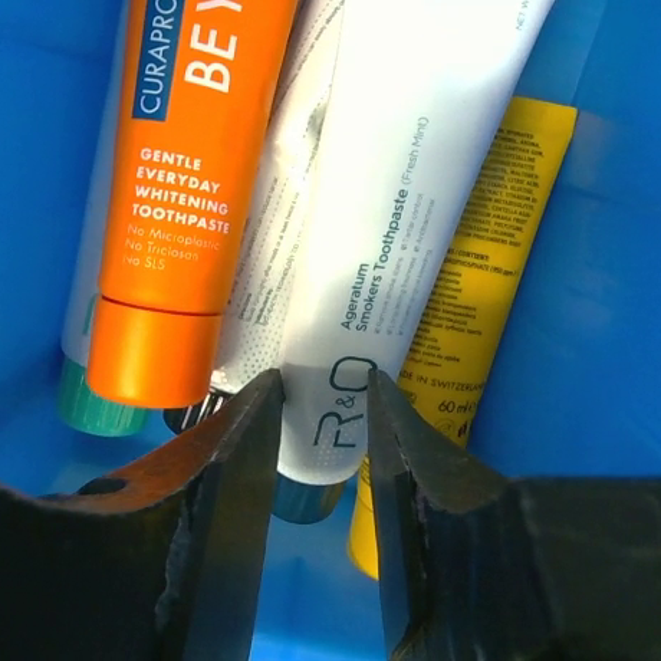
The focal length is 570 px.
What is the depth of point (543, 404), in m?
0.144
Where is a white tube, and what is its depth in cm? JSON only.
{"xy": [436, 43], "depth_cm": 11.0}
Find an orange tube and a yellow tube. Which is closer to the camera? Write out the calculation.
Orange tube: pixel (209, 32), depth ≈ 11.7 cm
Yellow tube: pixel (449, 362), depth ≈ 15.9 cm
Compare the depths: 11.7 < 15.9
Closer to the camera: orange tube
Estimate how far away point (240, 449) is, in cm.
9.3
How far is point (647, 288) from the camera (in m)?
0.112
